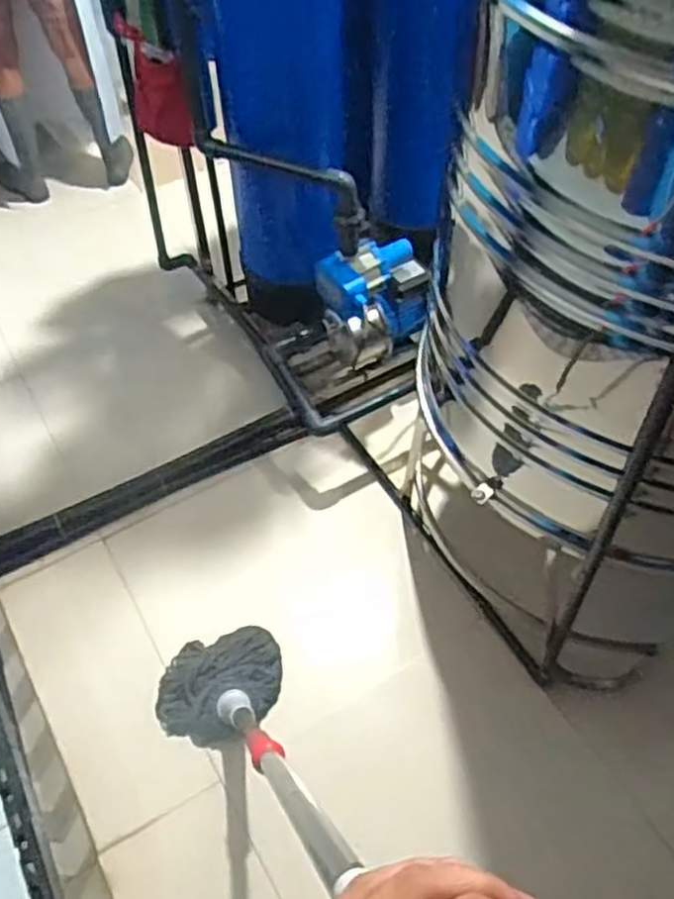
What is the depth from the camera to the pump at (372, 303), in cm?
166.4
